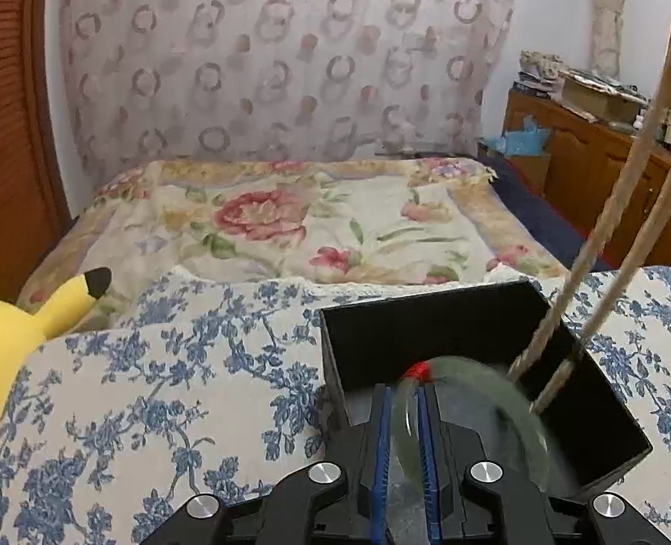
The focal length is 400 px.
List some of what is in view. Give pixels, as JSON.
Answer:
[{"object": "open black box", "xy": [470, 349]}]

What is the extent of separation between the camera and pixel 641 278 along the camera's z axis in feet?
1.051

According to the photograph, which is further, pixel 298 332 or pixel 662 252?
pixel 662 252

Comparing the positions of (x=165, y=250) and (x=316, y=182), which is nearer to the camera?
(x=165, y=250)

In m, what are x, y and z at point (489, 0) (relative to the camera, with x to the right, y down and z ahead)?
(0.720, -1.442, 1.589)

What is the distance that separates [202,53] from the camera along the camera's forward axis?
1615 mm

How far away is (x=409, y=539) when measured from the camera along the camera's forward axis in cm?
11.3

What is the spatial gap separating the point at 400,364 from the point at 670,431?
0.196 metres

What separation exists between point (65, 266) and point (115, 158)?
1.309 metres

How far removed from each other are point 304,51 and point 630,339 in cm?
188.1

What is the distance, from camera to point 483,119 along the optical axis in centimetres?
203.6

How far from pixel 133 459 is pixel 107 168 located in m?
2.091

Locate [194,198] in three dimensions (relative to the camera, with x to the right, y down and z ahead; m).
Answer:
(-0.427, -0.223, 1.118)

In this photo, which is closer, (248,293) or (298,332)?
(298,332)

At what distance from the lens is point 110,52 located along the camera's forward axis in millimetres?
1491

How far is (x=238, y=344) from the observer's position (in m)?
0.264

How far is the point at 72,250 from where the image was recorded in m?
0.819

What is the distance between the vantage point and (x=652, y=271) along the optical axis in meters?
0.334
